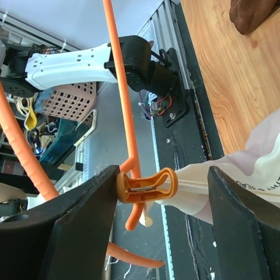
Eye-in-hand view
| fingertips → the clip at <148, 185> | 0.015 meters. |
